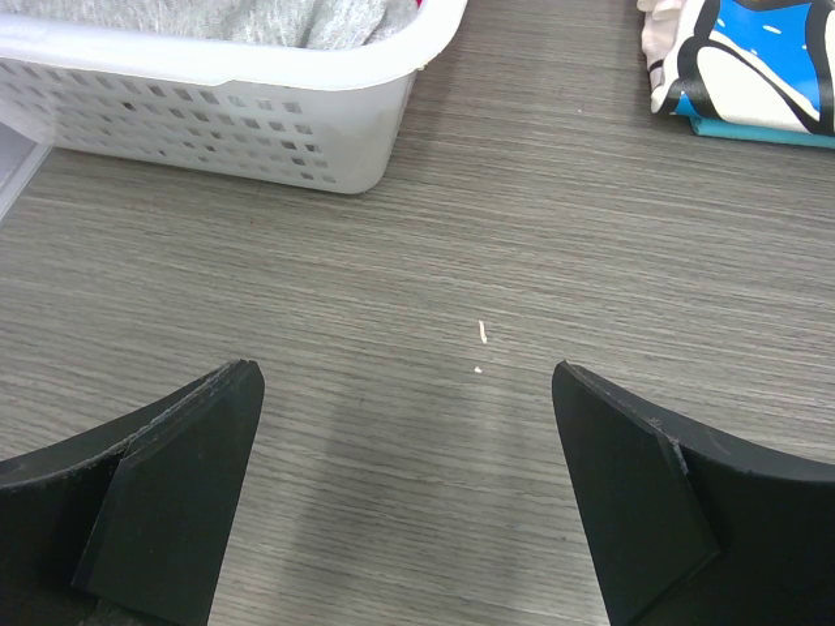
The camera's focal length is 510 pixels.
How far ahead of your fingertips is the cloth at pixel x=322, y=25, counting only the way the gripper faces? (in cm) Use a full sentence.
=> Along where the gripper points, the separation between its tips and the cloth at pixel x=322, y=25 is 12.0 centimetres.
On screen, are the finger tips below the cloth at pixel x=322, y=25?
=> Yes.
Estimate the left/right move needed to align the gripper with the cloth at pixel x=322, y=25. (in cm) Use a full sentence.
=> The lateral offset of the cloth at pixel x=322, y=25 from the gripper fingertips is 3.1 centimetres left.
